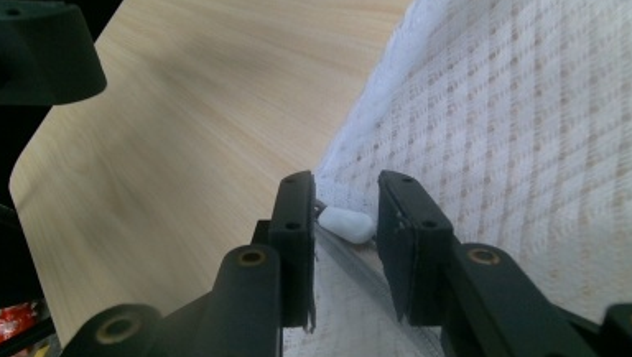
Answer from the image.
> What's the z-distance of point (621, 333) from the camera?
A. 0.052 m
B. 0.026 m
A.
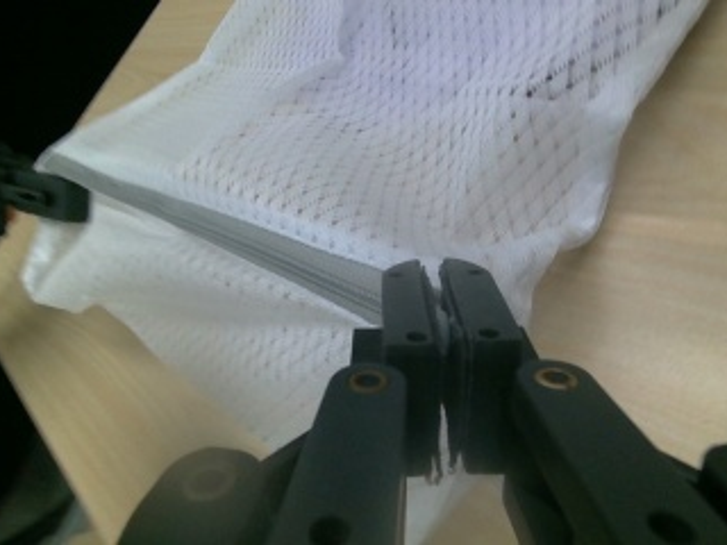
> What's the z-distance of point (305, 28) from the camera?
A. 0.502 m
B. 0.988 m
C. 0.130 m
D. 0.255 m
D.
